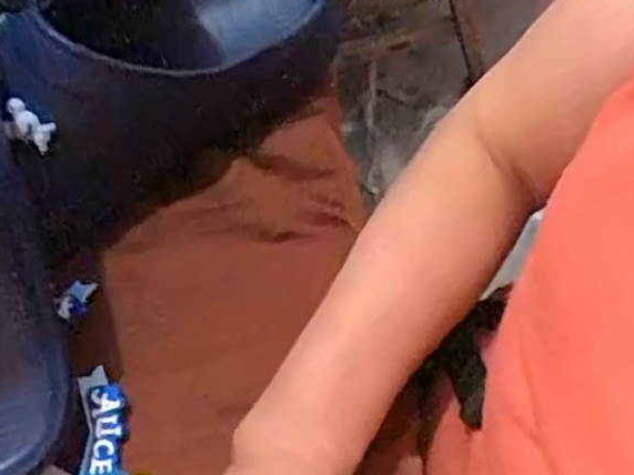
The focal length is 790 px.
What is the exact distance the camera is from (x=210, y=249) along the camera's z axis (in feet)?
1.509

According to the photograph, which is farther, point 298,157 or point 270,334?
point 298,157

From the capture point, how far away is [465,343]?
431 millimetres

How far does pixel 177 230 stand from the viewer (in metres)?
0.472

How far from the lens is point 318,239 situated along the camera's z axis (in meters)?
0.450

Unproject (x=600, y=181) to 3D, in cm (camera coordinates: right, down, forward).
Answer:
(9.8, -1.9, 26.6)

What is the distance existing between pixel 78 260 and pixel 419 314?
198 mm

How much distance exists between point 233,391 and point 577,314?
20.8cm

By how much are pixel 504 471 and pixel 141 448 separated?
0.188m

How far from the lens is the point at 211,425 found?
408mm

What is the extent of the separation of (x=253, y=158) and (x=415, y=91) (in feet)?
2.871

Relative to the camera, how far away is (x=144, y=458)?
15.81 inches

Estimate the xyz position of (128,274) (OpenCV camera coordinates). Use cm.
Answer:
(-10.4, 2.2, 46.0)

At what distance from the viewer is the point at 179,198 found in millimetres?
474

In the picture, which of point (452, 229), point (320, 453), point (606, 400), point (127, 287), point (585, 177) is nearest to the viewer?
point (606, 400)

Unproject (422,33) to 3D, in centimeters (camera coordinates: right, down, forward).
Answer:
(16.6, -31.2, 124.9)

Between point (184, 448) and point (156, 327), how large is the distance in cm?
7.0

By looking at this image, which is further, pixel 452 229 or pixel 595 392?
pixel 452 229

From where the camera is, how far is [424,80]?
4.267ft

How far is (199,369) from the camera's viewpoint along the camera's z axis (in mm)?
422

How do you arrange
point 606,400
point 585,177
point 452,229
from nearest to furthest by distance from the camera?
point 606,400
point 585,177
point 452,229

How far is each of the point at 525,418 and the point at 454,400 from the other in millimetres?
102

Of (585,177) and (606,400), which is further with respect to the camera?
(585,177)
